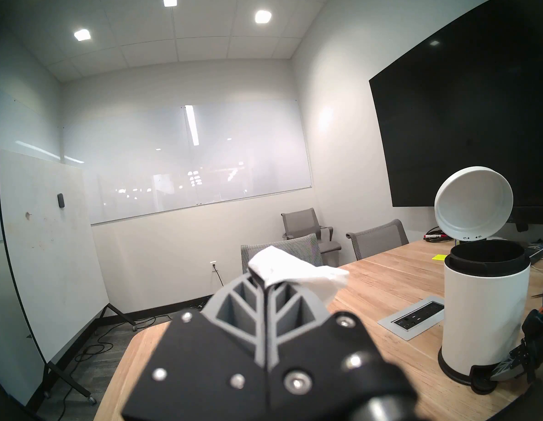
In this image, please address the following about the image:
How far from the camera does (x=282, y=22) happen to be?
7.214 feet

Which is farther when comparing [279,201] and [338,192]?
[279,201]

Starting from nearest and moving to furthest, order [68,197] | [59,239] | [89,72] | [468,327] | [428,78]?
[468,327], [428,78], [59,239], [68,197], [89,72]

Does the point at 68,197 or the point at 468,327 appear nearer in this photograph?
the point at 468,327

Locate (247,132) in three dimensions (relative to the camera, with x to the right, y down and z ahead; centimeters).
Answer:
(-30.5, -98.9, 279.6)

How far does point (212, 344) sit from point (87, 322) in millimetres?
2558

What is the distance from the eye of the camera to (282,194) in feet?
9.496

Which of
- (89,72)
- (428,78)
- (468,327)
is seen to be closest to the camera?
(468,327)

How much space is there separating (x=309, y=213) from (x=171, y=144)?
189.8cm

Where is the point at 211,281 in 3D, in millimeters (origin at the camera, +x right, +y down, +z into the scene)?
(-729, 868, 2647)

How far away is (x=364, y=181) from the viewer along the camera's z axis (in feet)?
6.639

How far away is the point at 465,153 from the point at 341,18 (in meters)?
1.716

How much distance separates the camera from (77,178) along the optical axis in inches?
78.12

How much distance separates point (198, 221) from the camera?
2.620 metres

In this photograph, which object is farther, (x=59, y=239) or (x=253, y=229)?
(x=253, y=229)

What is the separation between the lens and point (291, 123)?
2.952 metres

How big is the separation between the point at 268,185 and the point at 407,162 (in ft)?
5.651

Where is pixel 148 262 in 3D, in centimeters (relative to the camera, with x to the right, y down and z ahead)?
(-143.4, 60.3, 246.3)

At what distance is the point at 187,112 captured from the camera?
2.608 m

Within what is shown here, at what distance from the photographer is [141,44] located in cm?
205.8

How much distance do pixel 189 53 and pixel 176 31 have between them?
42.7 cm

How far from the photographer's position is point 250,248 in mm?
1273

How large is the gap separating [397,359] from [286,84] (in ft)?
10.609
